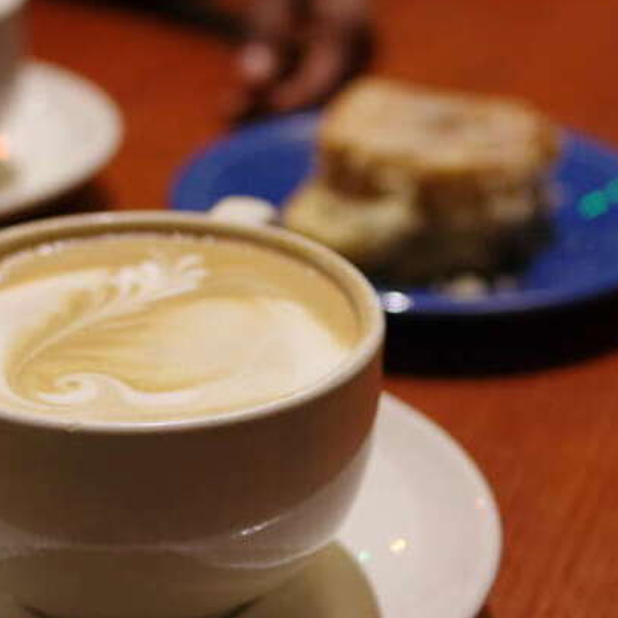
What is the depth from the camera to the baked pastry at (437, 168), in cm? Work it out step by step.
Edge pixels: (283, 207), (549, 207)
Real span parallel to the image plane ≈ 8.7 cm
Span in the image = 549 − 283 = 266 px
Focal length ≈ 1560 px
Depth = focal length × real span ÷ span in the image = 1560 × 8.7 ÷ 266 = 51.0 cm
